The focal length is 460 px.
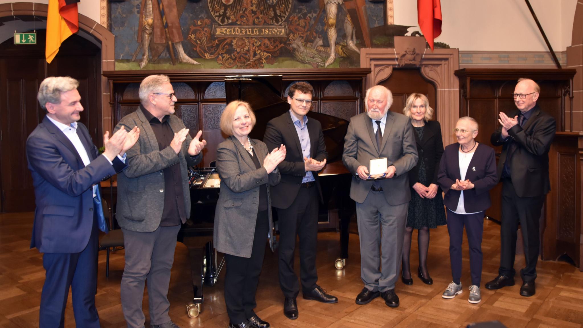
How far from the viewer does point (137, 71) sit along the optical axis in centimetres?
662

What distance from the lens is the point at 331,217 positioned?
6.33 meters

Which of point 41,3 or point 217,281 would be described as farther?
point 41,3

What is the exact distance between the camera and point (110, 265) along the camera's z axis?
15.9 ft

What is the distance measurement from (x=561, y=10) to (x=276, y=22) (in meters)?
4.71

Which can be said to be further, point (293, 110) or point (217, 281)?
point (217, 281)

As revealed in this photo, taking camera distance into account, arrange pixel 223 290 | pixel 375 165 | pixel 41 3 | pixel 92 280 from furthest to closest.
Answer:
pixel 41 3
pixel 223 290
pixel 375 165
pixel 92 280

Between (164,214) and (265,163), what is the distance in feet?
2.32

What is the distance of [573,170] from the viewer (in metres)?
4.47

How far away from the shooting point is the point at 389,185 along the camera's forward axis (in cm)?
346

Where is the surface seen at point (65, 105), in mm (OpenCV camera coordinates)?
(-1221, -314, 2502)

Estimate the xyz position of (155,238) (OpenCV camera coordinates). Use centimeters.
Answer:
(-85, 47, 291)

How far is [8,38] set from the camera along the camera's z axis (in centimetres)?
784

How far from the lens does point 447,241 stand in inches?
217

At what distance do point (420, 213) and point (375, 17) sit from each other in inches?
167

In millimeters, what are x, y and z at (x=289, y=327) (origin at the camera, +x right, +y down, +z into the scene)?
(-17, 1123, 3188)

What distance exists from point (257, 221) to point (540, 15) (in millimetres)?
6811

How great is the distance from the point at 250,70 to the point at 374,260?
13.1 feet

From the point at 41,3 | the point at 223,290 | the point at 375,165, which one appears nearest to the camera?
the point at 375,165

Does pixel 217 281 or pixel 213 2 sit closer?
pixel 217 281

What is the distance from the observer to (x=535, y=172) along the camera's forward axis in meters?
3.70

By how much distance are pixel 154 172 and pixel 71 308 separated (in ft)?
5.10

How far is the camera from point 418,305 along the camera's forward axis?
3547 millimetres
